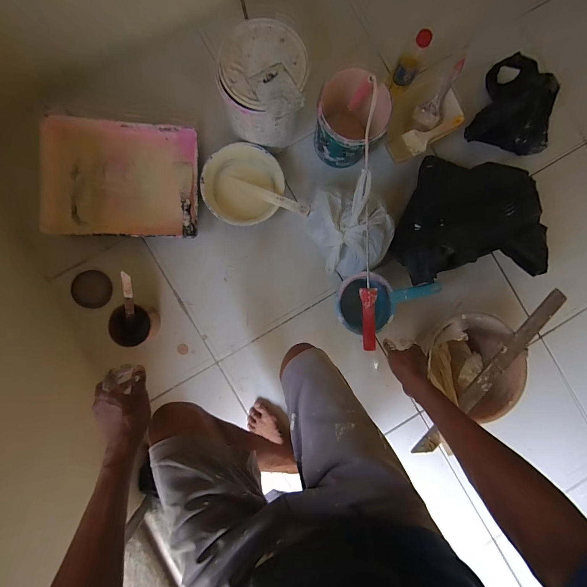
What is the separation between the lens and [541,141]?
2.698 ft

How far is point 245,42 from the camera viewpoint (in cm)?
61.5

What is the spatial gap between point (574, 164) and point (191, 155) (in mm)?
1128

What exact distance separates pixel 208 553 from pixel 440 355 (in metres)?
0.623

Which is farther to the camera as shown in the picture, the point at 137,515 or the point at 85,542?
the point at 137,515

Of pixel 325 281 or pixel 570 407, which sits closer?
pixel 325 281

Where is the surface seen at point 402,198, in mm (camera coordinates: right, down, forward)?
(304, -265, 836)

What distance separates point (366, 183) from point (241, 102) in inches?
12.15

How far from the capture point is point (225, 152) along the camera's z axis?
76.1cm

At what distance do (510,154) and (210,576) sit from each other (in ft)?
3.624

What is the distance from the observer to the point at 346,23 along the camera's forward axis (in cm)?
85.4

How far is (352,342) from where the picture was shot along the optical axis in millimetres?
818

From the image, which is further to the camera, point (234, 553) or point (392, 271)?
point (392, 271)

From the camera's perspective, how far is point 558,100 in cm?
88.1

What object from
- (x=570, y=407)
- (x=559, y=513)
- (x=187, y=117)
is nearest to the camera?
(x=559, y=513)

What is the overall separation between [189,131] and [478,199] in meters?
0.739

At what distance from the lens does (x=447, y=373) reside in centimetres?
71.5

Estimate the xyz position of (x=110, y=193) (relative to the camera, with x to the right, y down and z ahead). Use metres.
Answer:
(-0.482, -0.262, 0.789)

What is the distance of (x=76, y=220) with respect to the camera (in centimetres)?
79.1

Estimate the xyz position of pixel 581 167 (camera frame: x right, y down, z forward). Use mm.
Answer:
(865, -378, 903)

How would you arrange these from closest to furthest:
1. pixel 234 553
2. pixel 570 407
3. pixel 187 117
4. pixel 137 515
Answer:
1. pixel 234 553
2. pixel 137 515
3. pixel 187 117
4. pixel 570 407

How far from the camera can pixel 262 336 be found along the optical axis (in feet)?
2.690

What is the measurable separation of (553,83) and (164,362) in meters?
1.156
